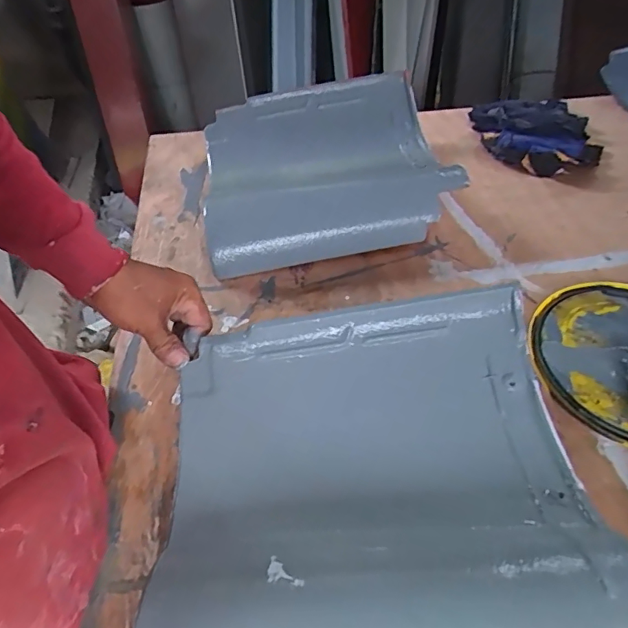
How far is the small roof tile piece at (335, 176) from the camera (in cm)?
67.4
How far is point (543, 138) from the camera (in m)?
0.736
